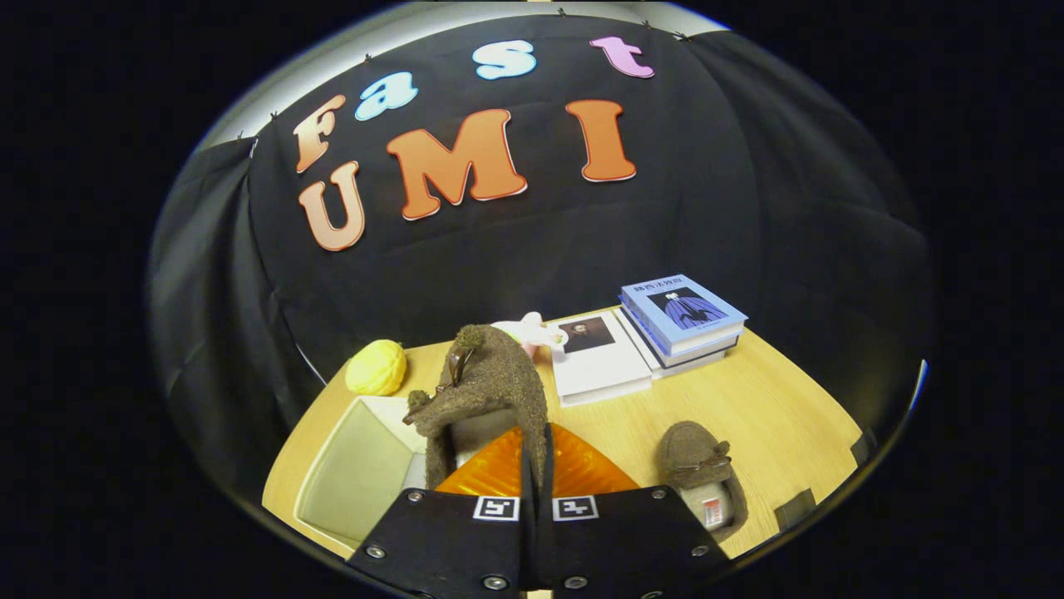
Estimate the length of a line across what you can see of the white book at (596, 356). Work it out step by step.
Physical span ≈ 16.0 cm
Opposite edges: (553, 366), (637, 348)
Apparent span = √((637 - 553)² + (366 - 348)²) = 86 px
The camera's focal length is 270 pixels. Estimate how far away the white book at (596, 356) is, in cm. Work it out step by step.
Depth = focal length × physical span / apparent span = 270 × 16.0 / 86 = 50.2 cm
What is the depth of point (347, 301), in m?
0.764
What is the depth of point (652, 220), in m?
0.702
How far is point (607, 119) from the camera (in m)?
0.555
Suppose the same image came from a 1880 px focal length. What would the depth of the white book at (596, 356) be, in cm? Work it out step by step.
Depth = focal length × physical span / apparent span = 1880 × 16.0 / 86 = 349.8 cm
